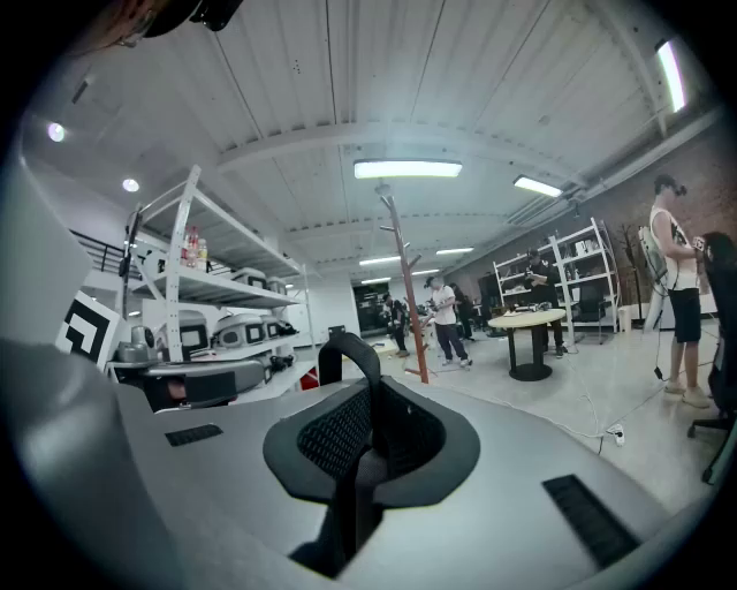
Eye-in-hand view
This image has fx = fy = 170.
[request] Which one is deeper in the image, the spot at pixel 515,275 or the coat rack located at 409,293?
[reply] The spot at pixel 515,275
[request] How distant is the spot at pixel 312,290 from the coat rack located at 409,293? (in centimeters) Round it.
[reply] 548 cm
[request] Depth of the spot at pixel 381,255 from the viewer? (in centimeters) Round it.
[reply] 517 cm
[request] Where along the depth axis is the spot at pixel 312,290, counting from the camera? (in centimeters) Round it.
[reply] 573 cm
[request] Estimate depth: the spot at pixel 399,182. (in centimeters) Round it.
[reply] 221 cm
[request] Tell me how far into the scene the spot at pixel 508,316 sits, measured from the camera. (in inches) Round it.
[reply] 83 in
